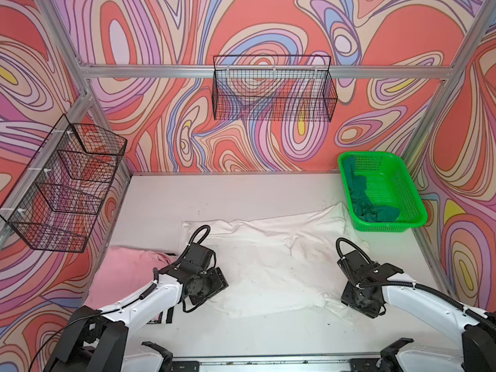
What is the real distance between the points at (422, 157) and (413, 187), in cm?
14.8
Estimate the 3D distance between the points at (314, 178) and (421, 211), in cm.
41.3
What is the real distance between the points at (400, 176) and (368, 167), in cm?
13.8
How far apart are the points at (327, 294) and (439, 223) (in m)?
0.510
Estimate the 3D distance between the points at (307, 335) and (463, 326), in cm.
44.8
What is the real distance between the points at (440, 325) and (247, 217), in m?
0.696
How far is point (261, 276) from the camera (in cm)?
93.1
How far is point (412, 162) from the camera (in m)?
1.202
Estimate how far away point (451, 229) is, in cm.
95.7
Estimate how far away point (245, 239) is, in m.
1.023
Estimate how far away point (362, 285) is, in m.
0.634
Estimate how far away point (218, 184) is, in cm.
128.1
